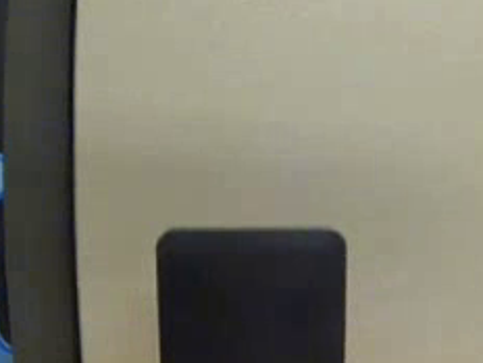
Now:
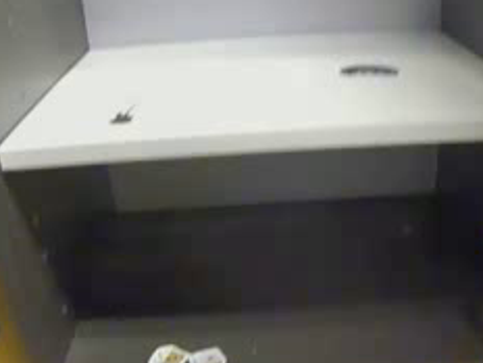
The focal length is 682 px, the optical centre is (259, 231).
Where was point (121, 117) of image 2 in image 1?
out of view
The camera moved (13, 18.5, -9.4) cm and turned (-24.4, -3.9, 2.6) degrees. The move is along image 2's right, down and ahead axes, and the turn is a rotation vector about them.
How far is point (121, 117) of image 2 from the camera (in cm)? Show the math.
In image 1: out of view, so can't triangulate
Depth ≈ 41.9 cm
